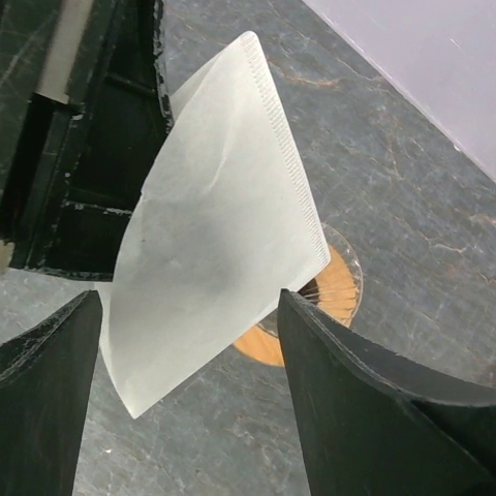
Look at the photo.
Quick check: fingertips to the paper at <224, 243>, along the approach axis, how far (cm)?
2.8
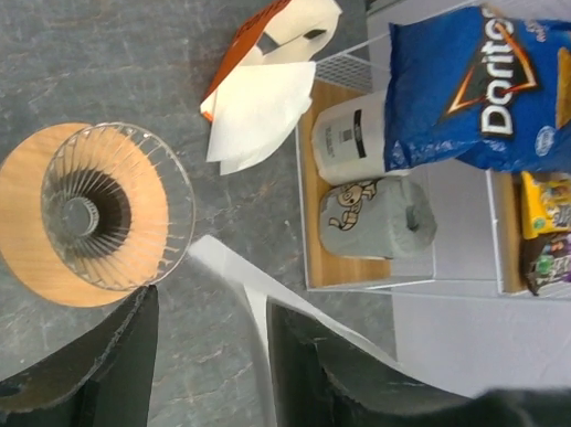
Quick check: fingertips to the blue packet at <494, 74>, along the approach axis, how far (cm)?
32.2
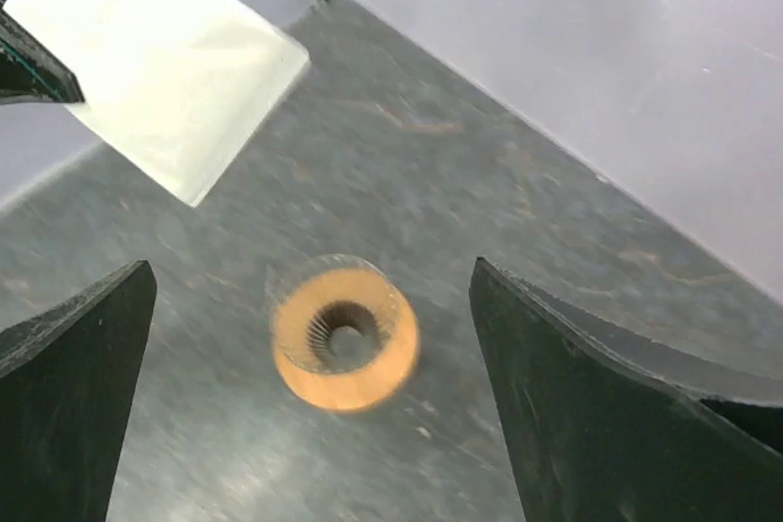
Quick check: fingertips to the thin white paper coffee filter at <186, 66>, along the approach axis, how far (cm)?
11.0
